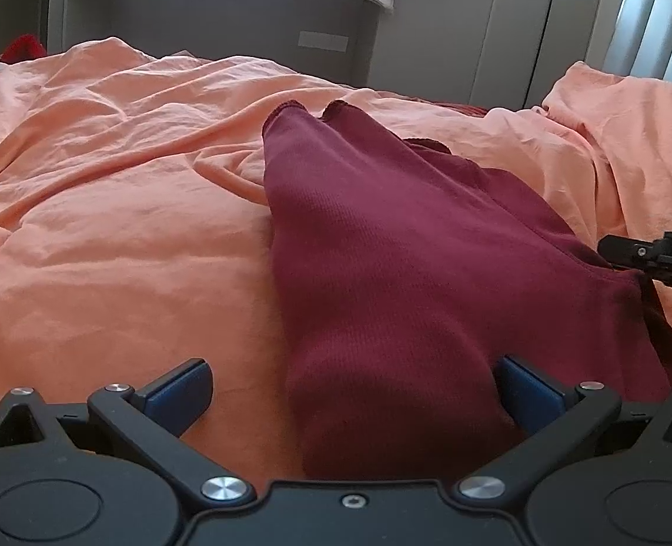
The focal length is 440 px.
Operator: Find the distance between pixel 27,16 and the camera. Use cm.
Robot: 157.7 centimeters.
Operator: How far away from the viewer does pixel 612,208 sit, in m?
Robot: 0.406 meters.
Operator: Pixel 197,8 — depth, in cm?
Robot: 185.1 centimeters.
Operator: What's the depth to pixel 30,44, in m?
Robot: 0.922 meters.
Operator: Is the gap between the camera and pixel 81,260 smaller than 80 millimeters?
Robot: No.
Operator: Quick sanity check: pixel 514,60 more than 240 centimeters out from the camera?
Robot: No.
